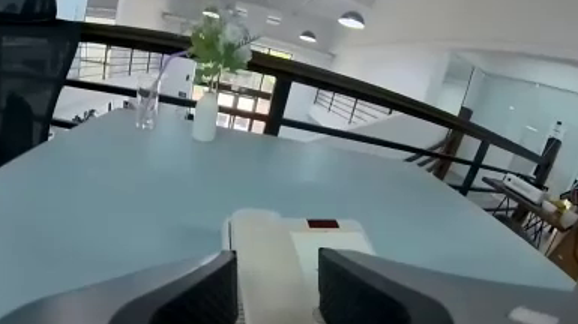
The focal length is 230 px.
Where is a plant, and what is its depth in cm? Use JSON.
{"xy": [221, 51], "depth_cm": 48.8}
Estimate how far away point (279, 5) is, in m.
5.770
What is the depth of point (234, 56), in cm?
51.4
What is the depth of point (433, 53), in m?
3.309
